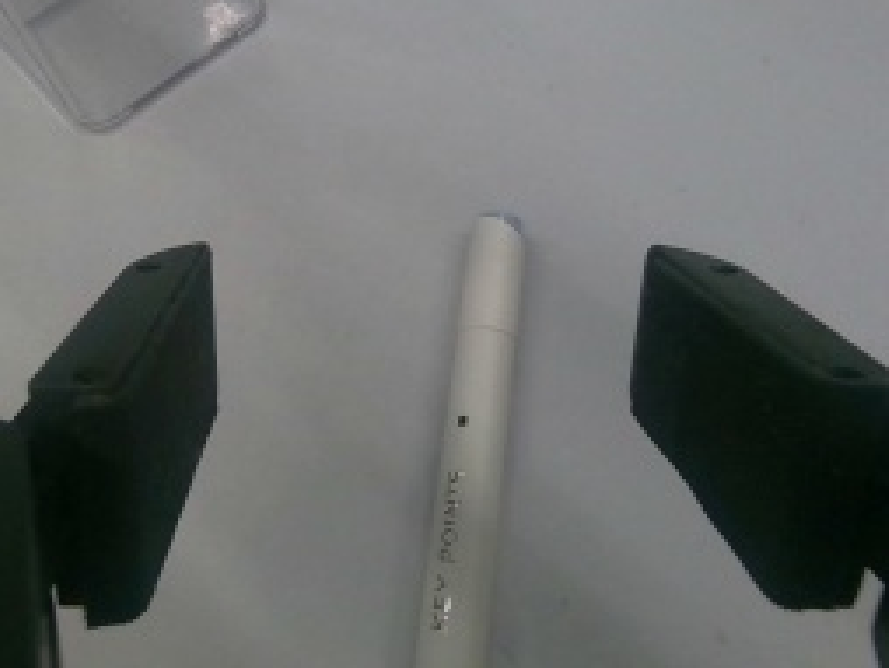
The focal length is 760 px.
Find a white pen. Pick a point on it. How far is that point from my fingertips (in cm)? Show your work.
Where the fingertips would meet: at (402, 292), depth ≈ 11.2 cm
White pen: at (481, 505), depth ≈ 14.2 cm
Ahead = object depth - fingertip depth = 14.2 - 11.2 = 3.0 cm
Right of the fingertips ≈ 1.7 cm
Down from the fingertips ≈ 4.2 cm
Total distance = √(ahead² + right² + down²) = √(3.0² + 1.7² + 4.2²) = 5.4 cm
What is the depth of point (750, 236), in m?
0.18
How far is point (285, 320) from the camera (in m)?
0.17
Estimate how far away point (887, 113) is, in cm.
18.9
